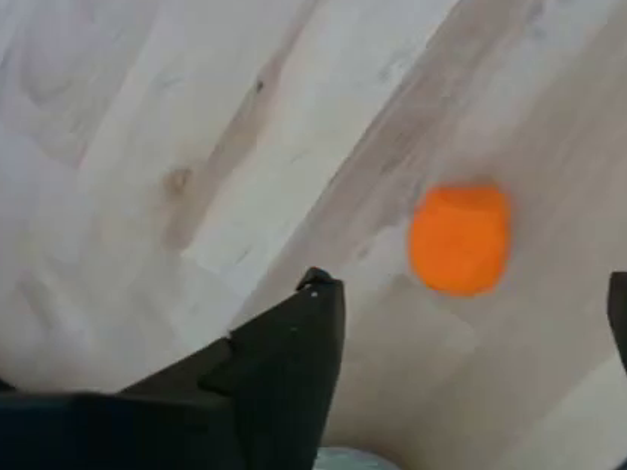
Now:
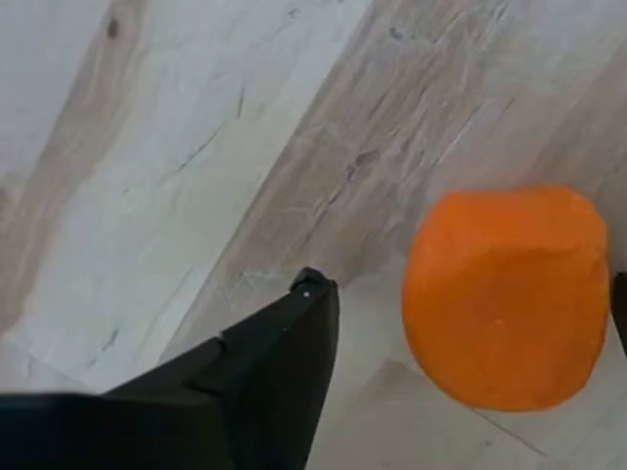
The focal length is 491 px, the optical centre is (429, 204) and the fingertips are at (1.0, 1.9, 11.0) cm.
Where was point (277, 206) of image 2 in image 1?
[343, 185]
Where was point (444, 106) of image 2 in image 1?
[436, 138]
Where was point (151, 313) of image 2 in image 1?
[267, 242]
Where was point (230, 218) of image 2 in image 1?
[316, 191]
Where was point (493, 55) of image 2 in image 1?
[462, 114]
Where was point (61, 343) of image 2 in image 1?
[214, 258]
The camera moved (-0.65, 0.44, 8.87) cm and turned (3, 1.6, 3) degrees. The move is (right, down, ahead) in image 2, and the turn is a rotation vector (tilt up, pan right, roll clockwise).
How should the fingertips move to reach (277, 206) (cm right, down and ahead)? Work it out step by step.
Match in image 1: (343, 185)
Lens distortion: small
Without the rotation = (343, 185) rotated by (-3, -1.6, -3) degrees = (329, 216)
Shift in x = 329 - 277 = 52 px
Pixels from centre = 329 - 429 = -100 px
Depth = (focal length * move right - pixels from centre * move ahead) / shift = (491 * (-0.65) - (-100) * 8.87) / 52 = (-319.15 - (-887)) / 52 = 567.85 / 52 = 10.9 cm
Right of the camera = (x - centre x) * depth / focal length = (277 - 429) * 10.9 / 491 = -3.4 cm
Down from the camera = (y - centre y) * depth / focal length = (206 - 204) * 10.9 / 491 = 0.0 cm
From the fingertips = (right, down, depth) - fingertips = (-3.4, 0.0, 10.9) - (1.0, 1.9, 11.0) = (-4.4, -1.9, -0.1) cm
Between the fingers? maybe
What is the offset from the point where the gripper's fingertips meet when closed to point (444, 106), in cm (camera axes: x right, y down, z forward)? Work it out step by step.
Match in image 1: (436, 138)
Lens distortion: small
Without the rotation = (436, 138) rotated by (-3, -1.6, -3) degrees = (420, 164)
Shift in y = 164 - 106 = 58 px
Pixels from centre = 164 - 204 = -40 px
Depth = (focal length * move down - pixels from centre * move ahead) / shift = (491 * 0.44 - (-40) * 8.87) / 58 = (216.04 - (-354.8)) / 58 = 570.84 / 58 = 9.8 cm
Right of the camera = (x - centre x) * depth / focal length = (444 - 429) * 9.8 / 491 = 0.3 cm
Down from the camera = (y - centre y) * depth / focal length = (106 - 204) * 9.8 / 491 = -2.0 cm
From the fingertips = (right, down, depth) - fingertips = (0.3, -2.0, 9.8) - (1.0, 1.9, 11.0) = (-0.7, -3.9, -1.2) cm
Between the fingers? no
